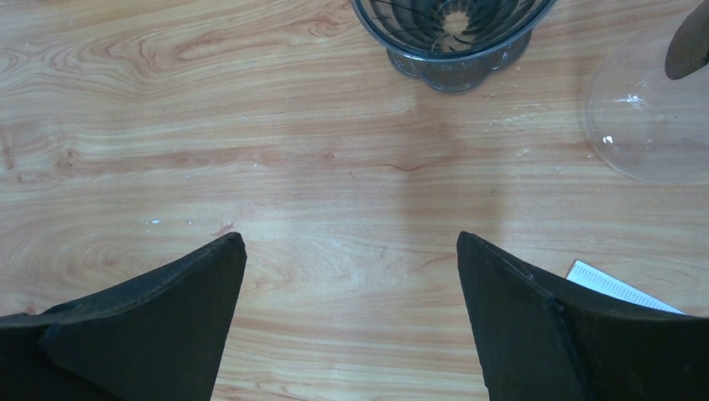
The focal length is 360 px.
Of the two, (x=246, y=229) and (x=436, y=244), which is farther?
(x=246, y=229)

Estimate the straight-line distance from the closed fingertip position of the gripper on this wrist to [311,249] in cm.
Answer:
13.4

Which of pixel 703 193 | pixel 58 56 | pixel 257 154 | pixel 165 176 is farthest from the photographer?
pixel 58 56

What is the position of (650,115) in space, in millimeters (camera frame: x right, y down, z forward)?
(177, -49, 210)

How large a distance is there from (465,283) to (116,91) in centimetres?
35.5

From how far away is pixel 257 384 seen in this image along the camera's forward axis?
297 millimetres

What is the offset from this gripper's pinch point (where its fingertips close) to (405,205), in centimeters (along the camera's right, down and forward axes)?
(4.5, -1.3, 10.8)

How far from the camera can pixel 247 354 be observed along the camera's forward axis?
0.299m

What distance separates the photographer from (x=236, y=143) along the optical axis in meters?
0.297

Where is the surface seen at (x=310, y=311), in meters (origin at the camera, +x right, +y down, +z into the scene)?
(-0.032, 0.088, 0.281)

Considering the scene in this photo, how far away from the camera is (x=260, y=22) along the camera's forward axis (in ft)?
0.943

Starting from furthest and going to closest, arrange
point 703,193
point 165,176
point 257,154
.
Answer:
point 165,176, point 257,154, point 703,193

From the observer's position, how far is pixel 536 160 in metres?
0.231

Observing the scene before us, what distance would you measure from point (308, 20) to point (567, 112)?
195 mm

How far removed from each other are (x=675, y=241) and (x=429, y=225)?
143 mm

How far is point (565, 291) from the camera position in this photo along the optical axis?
8.4cm

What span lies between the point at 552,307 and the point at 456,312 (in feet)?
0.594

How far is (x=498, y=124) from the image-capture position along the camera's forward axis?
9.32 inches

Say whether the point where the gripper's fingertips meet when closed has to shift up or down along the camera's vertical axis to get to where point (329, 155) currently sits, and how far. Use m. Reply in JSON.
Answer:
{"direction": "up", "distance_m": 0.050}

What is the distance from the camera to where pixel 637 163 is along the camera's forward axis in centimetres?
21.3

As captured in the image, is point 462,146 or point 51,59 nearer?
point 462,146

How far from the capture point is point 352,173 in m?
0.268

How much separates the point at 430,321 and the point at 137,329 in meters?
0.213

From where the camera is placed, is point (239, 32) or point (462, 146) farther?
point (239, 32)

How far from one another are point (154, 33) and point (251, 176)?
0.163 m

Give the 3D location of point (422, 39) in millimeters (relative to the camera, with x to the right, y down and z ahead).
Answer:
(42, -92, 207)

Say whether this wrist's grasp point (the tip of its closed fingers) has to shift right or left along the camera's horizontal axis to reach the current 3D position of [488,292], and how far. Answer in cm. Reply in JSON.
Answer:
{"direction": "right", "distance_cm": 5.0}
